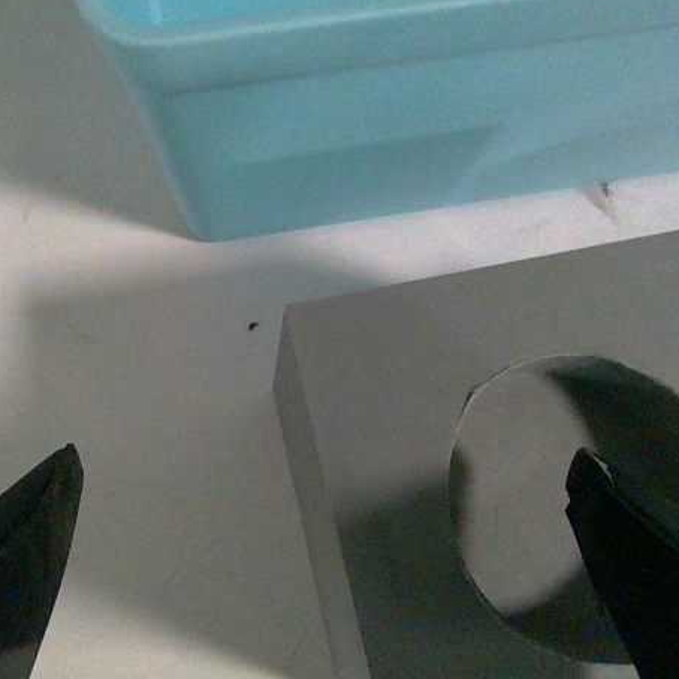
Given the wrist camera frame, should the end effector be moved up or down to point directly at the box at (310, 91)? Reply in plain English. To face the box at (310, 91) head-on, the arm should shift in its camera frame up.
Question for the scene: gripper goes 20 mm ahead in its facing direction — is the box at (310, 91) still beyond it? (Y/N) Y.
